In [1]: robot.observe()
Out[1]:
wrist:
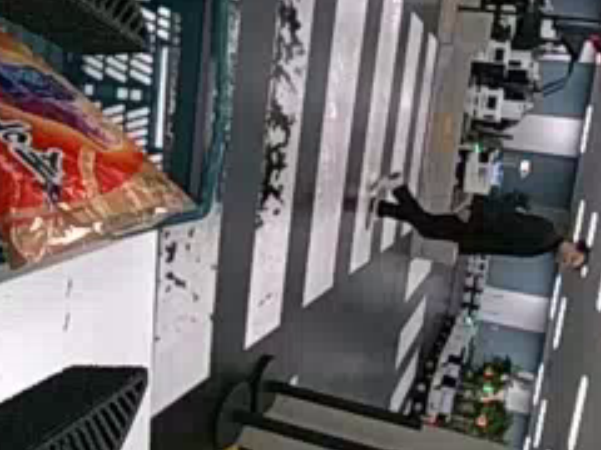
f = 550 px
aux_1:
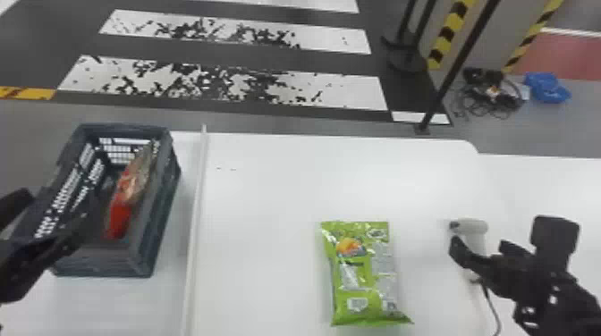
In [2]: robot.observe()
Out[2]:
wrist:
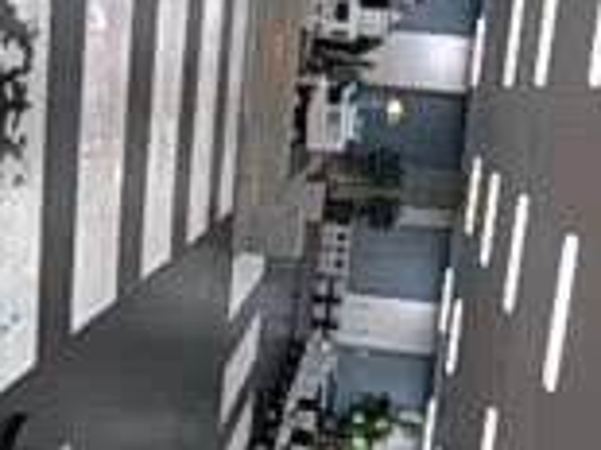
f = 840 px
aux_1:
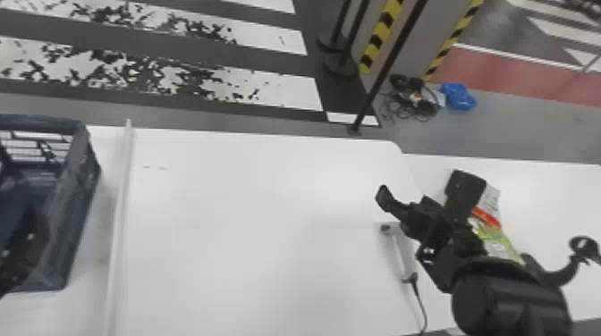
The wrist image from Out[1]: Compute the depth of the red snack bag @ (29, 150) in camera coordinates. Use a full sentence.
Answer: The distance from the camera to the red snack bag @ (29, 150) is 0.31 meters.
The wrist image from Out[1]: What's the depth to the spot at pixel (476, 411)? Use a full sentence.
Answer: The distance from the camera to the spot at pixel (476, 411) is 9.48 meters.
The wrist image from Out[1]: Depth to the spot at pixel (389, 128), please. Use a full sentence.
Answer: The distance from the camera to the spot at pixel (389, 128) is 4.61 meters.
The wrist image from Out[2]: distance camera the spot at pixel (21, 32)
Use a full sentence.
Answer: From the lens, the spot at pixel (21, 32) is about 2.58 meters away.
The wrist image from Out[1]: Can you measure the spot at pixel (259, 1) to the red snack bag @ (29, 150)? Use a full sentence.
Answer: The real-world distance between the spot at pixel (259, 1) and the red snack bag @ (29, 150) is approximately 2.17 meters.
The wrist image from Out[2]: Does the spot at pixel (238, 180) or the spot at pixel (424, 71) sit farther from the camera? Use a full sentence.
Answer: Measured from the camera, the farther of the spot at pixel (238, 180) and the spot at pixel (424, 71) is the spot at pixel (424, 71).
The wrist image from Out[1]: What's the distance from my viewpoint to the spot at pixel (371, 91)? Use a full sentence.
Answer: From where the picture was taken, the spot at pixel (371, 91) is about 3.96 meters away.
